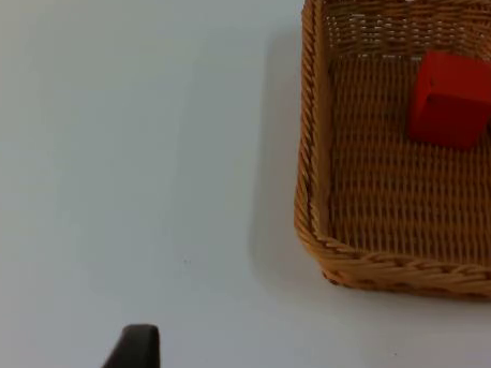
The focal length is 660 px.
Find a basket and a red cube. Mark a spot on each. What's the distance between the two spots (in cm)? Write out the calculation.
Basket: pixel (399, 214), depth ≈ 48.4 cm
Red cube: pixel (454, 96), depth ≈ 48.4 cm
Difference in the image plane ≈ 9.5 cm
Depth difference = 48.4 - 48.4 = 0.0 cm
Distance = √(difference in the image plane² + depth difference²) = √(9.5² + 0.0²) = 9.5 cm
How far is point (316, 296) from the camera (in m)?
0.45
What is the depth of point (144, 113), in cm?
57.6
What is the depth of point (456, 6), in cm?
57.0
